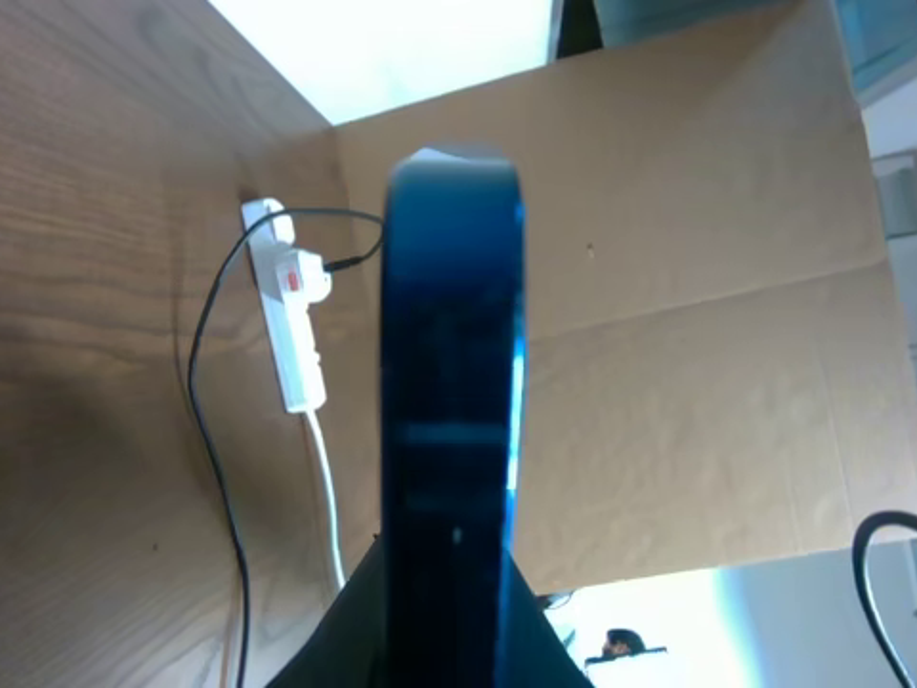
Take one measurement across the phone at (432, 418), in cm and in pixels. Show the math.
Real size ~ 1.2 cm
Edge pixels: (381, 418), (518, 418)
Apparent size = 518 - 381 = 137 px
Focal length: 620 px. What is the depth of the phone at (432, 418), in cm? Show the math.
Depth = focal length * real size / apparent size = 620 * 1.2 / 137 = 5.4 cm
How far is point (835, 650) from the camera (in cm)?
299.0
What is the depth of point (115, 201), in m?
0.394
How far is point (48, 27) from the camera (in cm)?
36.3
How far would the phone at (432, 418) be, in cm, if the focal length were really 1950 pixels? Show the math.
Depth = focal length * real size / apparent size = 1950 * 1.2 / 137 = 17.1 cm
